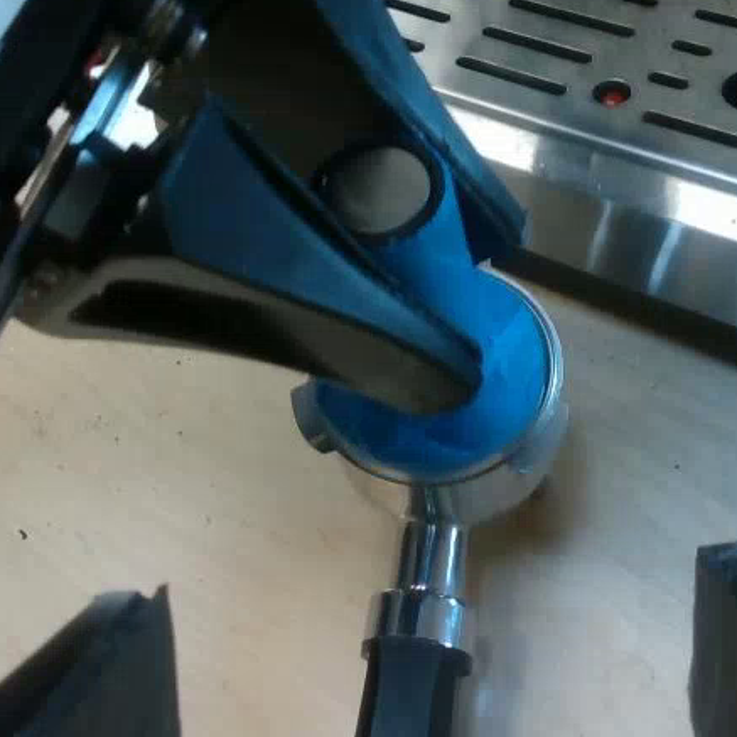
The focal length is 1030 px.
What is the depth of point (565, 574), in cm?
27.4
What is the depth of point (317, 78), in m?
0.18
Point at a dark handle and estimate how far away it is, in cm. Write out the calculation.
Position in the image: (410, 683)
Edges: (359, 714), (449, 727)
Size in the image = √((449 − 359)² + (727 − 714)²) = 91 px
Real size ≈ 2.0 cm
Distance = focal length × real size / size in the image = 1030 × 2.0 / 91 = 22.6 cm
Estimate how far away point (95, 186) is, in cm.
14.9
